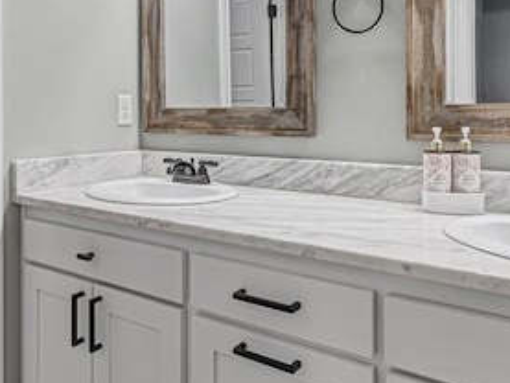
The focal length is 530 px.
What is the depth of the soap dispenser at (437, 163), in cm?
133.2
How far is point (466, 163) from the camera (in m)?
1.312
